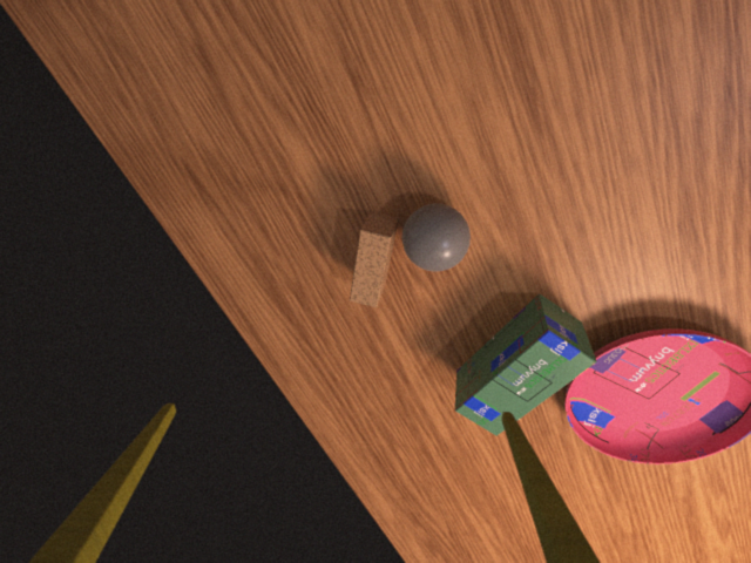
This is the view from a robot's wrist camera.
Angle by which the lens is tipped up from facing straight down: 32 degrees
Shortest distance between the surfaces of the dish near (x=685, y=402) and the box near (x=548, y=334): 17 mm
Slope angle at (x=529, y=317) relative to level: 90 degrees
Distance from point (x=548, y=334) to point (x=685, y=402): 165 mm
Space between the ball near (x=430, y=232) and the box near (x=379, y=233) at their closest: 6 mm
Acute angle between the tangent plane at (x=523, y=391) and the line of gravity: 90 degrees
